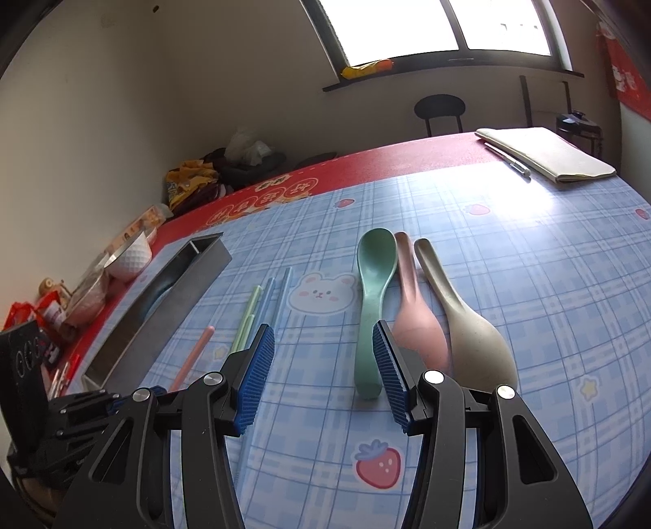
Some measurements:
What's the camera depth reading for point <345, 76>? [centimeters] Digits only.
93.3
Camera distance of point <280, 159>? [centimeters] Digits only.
112.9
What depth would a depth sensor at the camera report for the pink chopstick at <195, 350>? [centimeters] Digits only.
22.0
